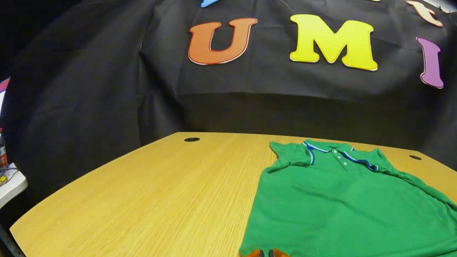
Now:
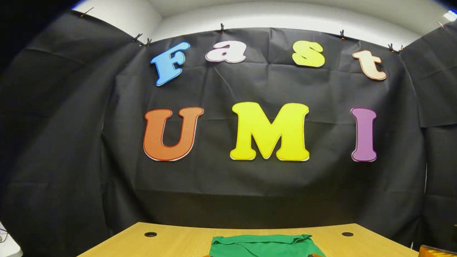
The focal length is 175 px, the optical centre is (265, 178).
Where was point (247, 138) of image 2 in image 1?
[309, 42]
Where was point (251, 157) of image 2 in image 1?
[314, 59]
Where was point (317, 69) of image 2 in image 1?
[375, 3]
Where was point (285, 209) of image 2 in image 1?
[350, 120]
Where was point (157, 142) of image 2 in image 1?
[205, 49]
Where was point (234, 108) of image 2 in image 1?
[293, 18]
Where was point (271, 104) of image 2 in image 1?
[332, 18]
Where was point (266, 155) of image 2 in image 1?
[331, 59]
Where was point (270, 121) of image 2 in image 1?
[334, 31]
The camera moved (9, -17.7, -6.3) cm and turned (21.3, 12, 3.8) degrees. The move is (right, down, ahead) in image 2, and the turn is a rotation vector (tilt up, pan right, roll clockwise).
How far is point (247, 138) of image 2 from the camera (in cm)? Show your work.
Same point in image 1: (309, 42)
Lens distortion: too large to triangulate
Depth ≈ 67.5 cm
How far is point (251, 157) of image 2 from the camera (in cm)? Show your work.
Same point in image 1: (314, 59)
Lens distortion: too large to triangulate
Depth ≈ 68.1 cm
